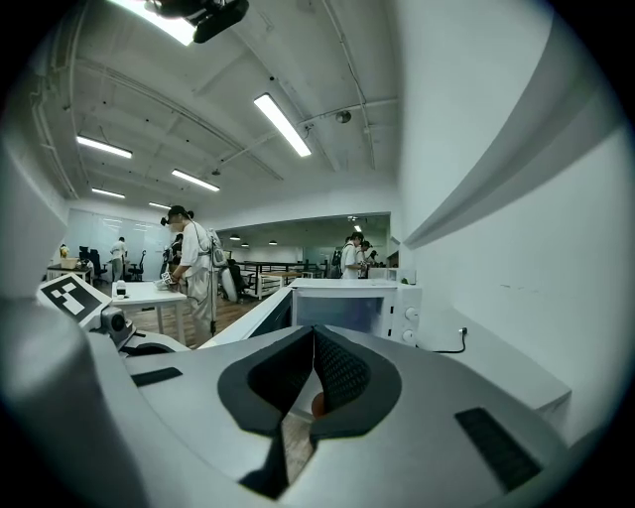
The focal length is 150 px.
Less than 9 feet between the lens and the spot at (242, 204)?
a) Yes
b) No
b
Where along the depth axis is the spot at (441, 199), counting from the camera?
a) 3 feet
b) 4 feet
a
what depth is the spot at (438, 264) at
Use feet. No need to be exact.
4 feet
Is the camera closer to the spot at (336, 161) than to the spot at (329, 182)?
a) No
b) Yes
b
